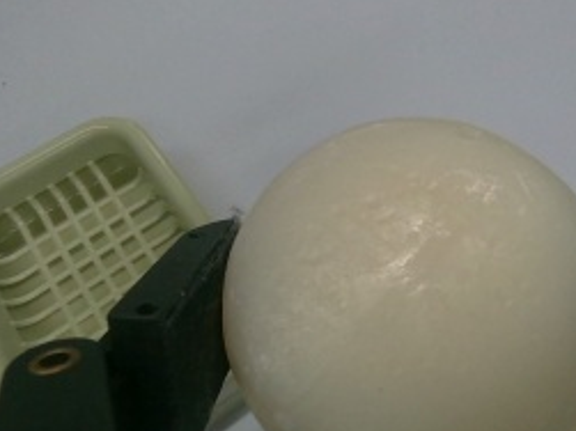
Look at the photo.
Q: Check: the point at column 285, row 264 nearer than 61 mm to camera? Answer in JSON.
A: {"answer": false}
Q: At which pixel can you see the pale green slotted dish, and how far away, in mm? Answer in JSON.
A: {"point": [69, 232], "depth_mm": 208}
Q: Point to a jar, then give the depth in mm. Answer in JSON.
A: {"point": null, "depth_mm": null}
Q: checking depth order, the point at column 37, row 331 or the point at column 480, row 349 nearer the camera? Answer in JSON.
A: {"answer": "point at column 480, row 349"}
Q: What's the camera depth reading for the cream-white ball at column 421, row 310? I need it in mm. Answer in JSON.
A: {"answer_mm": 67}
